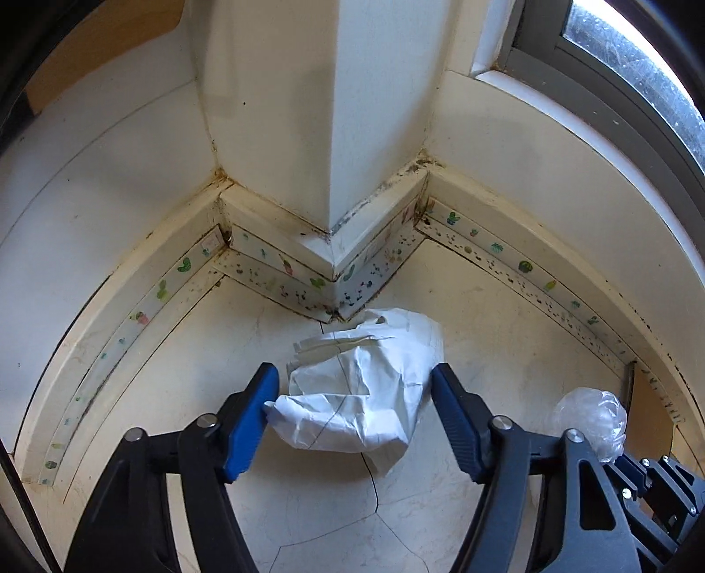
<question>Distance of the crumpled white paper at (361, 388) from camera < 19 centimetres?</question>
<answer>Yes.</answer>
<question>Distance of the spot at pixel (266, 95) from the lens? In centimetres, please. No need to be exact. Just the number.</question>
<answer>7</answer>
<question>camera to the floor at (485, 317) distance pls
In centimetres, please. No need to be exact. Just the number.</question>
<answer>14</answer>
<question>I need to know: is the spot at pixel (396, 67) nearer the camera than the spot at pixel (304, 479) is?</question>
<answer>Yes.</answer>
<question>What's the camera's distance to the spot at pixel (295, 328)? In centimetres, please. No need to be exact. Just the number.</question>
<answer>13</answer>
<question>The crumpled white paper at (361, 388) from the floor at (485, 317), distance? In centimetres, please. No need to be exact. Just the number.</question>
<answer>9</answer>
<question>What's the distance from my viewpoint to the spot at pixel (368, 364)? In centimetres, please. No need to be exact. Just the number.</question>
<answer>9</answer>
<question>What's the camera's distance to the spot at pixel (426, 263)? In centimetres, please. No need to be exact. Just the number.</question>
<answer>15</answer>
